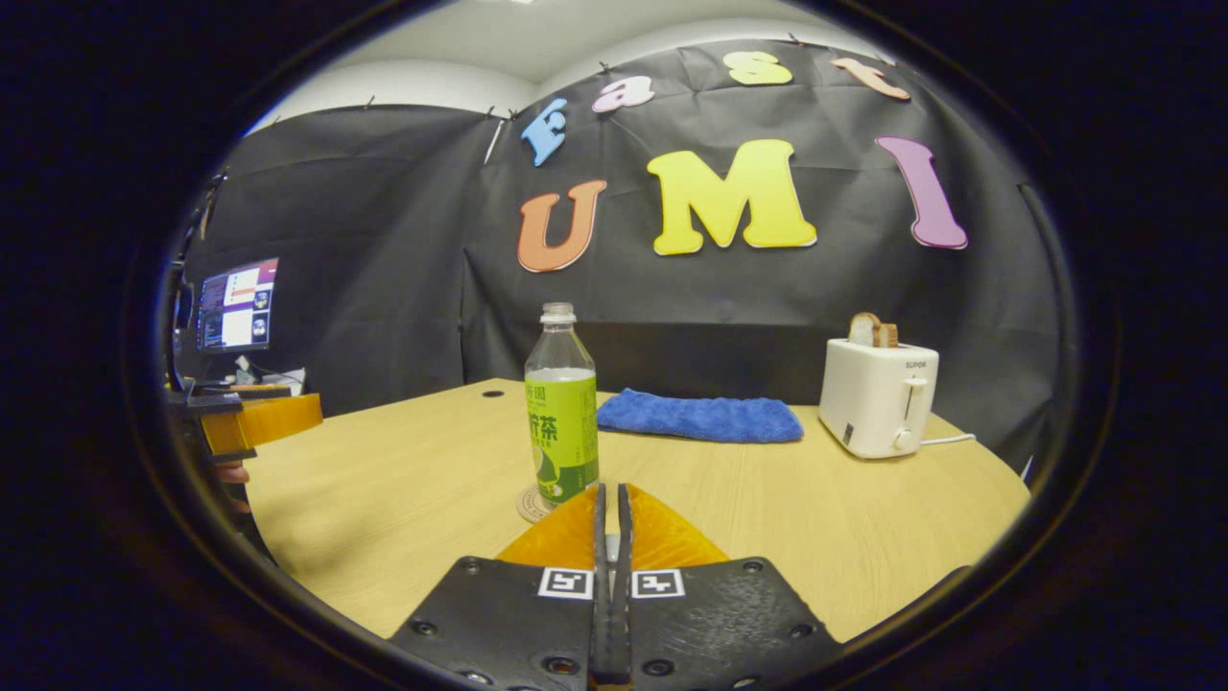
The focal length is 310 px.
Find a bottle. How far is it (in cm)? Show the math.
Pixel: (560, 370)
Endpoints: (526, 404), (595, 402)
Size in the image = √((595 - 526)² + (404 - 402)²) = 69 px
Physical size ≈ 5.4 cm
Depth = focal length · physical size / size in the image = 310 · 5.4 / 69 = 24.3 cm
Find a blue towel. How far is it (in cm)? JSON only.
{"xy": [701, 418], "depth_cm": 47.7}
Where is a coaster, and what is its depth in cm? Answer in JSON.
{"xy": [534, 507], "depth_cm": 25.8}
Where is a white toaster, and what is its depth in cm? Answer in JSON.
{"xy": [876, 399], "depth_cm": 27.2}
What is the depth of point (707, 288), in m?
0.599
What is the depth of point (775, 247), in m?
0.510
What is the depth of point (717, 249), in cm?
57.9
